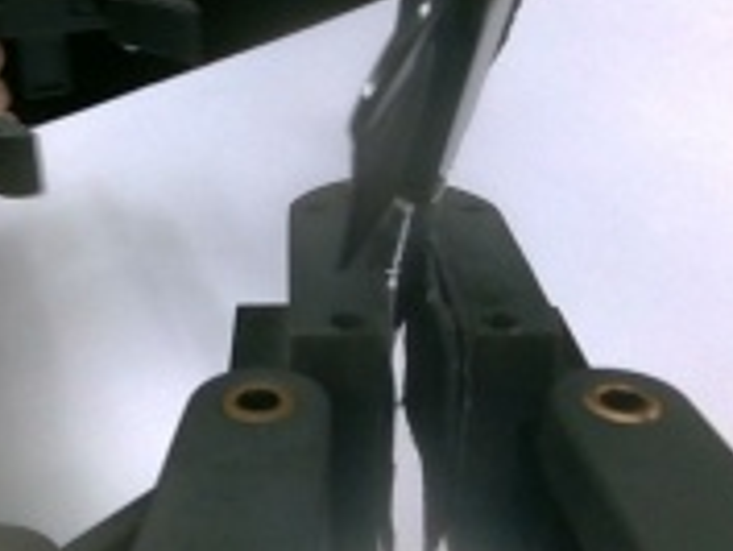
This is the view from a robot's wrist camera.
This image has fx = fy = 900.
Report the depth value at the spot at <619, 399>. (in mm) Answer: Roughly 72mm.
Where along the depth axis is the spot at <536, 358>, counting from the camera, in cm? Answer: Roughly 7.5cm.
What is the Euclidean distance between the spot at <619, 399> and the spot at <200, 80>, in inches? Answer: Roughly 20.4in.
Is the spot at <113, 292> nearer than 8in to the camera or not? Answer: Nope.
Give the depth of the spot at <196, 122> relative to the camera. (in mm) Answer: Roughly 518mm.
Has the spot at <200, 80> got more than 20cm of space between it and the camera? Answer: Yep.
